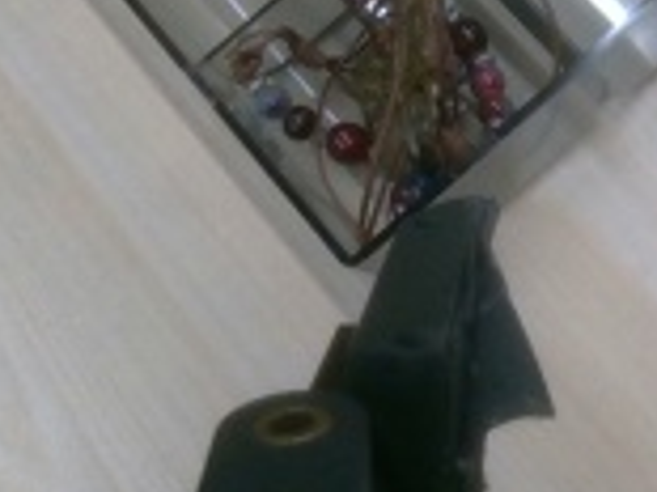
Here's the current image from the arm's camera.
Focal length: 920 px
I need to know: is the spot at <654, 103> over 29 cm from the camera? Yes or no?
no
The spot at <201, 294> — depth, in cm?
Its depth is about 22.6 cm.
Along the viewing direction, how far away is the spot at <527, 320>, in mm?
Estimated at 201 mm.
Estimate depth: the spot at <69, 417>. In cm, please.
Its depth is about 23.2 cm.
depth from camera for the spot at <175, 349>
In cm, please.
The camera is 22.6 cm from the spot at <175, 349>.
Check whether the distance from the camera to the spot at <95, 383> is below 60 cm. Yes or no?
yes
